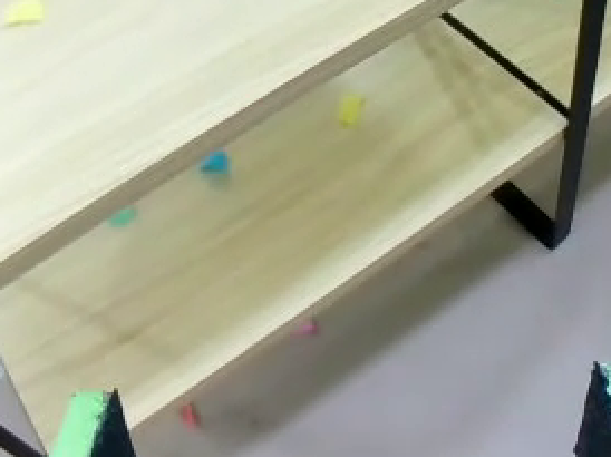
What distance separates the shelves at column 221, row 50 from the camera in inches?

About 14.2 inches

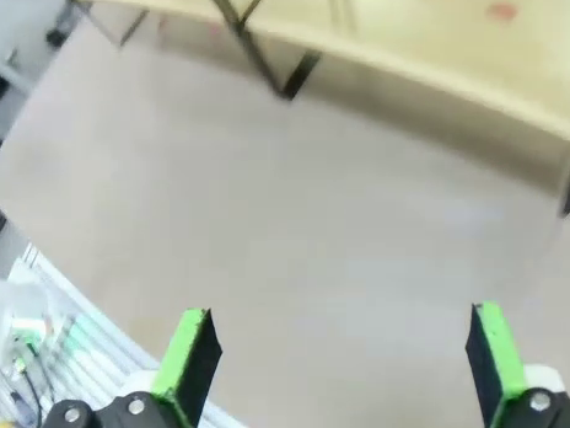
What distance separates the shelves at column 549, row 52 from the camera in inches?

About 13.2 inches

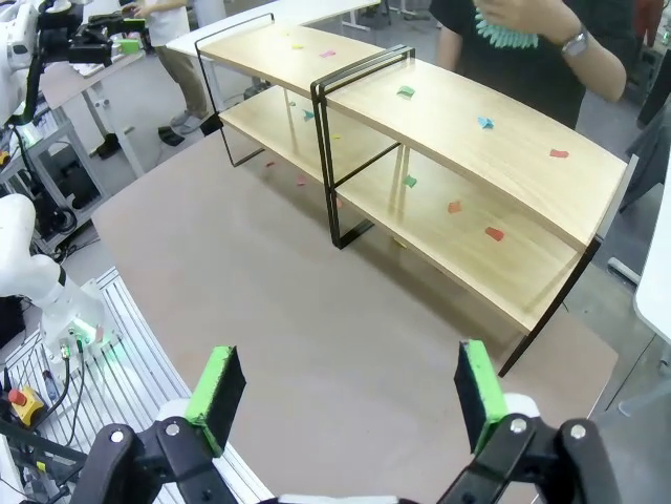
What distance separates the point at column 20, row 396 from the camera in inches?

About 26.1 inches

